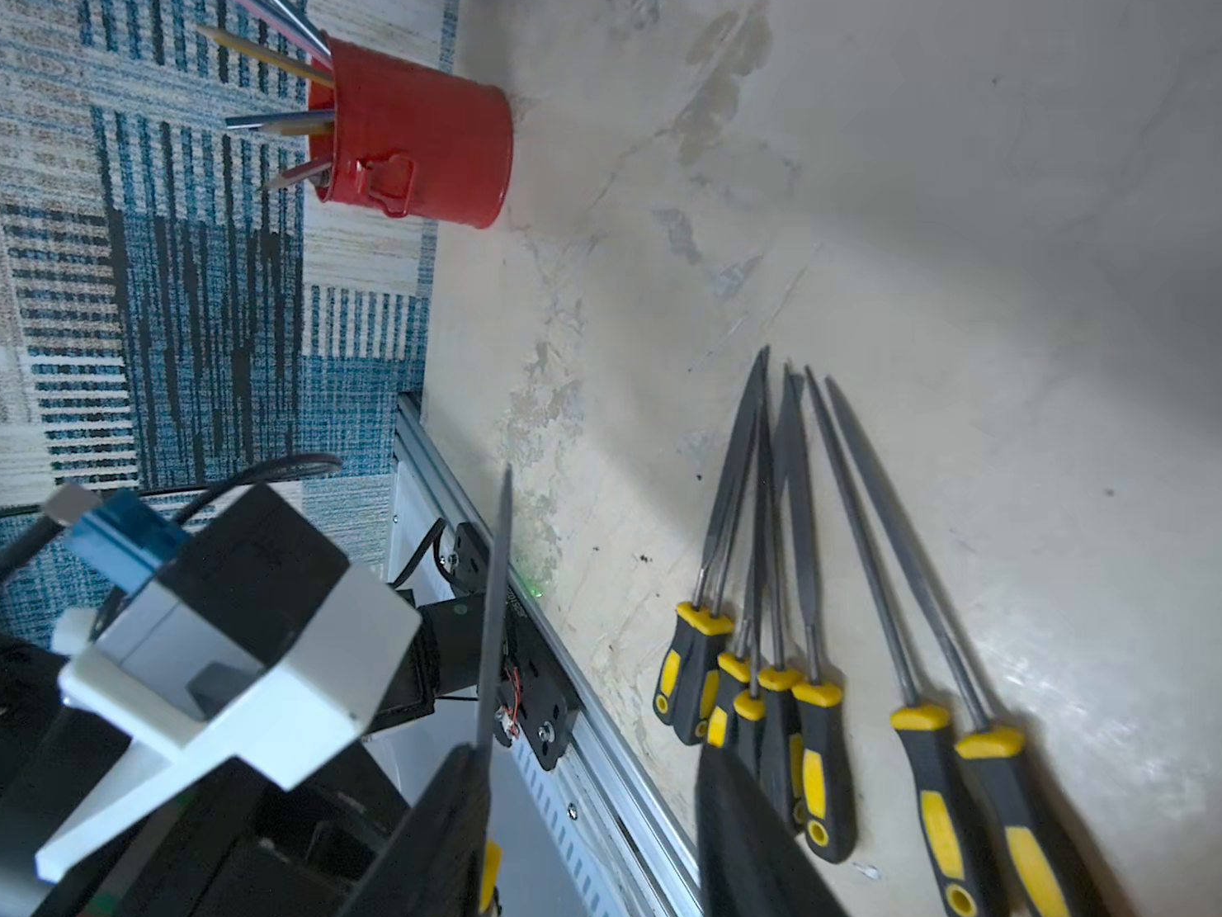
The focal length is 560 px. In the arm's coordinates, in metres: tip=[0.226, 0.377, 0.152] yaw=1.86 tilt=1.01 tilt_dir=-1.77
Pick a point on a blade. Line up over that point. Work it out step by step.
Blade: pixel (739, 448)
Where the gripper would land: (963, 624)
Offset right in the picture ~ -0.088 m
Offset up in the picture ~ 0.050 m
Picture right, in the arm's axes = (cos(yaw), sin(yaw)) = (cos(1.86), sin(1.86)) = (-0.285, 0.958)
Picture up, in the arm's axes = (-sin(yaw), cos(yaw)) = (-0.958, -0.285)
Move = offset right * picture right + offset up * picture up = -0.088 * (-0.285, 0.958) + 0.050 * (-0.958, -0.285) = (-0.023, -0.099) m
Goal = tip + move = (0.226, 0.377) + (-0.023, -0.099) = (0.203, 0.278) m
Length of the move = sqrt((-0.023)**2 + (-0.099)**2) = 0.102 m
Lined up to begin with (within 0.02 m)? 0.102 >= 0.02, so no
